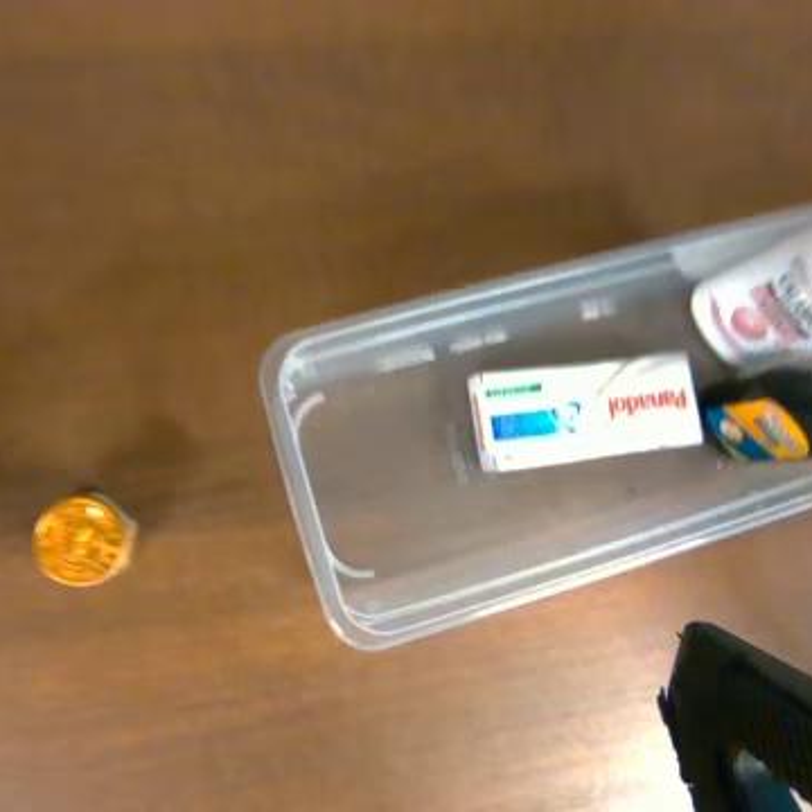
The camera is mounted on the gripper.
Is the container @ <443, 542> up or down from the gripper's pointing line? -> Down
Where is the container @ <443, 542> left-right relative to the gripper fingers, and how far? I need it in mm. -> 66 mm to the right
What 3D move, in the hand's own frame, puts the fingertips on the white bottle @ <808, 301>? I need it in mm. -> 242 mm to the right / 39 mm down / 278 mm forward
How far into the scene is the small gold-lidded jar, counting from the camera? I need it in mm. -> 326 mm
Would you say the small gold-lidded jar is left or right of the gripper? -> Left
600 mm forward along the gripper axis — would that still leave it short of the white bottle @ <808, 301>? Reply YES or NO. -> NO
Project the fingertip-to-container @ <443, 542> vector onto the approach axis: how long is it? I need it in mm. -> 258 mm
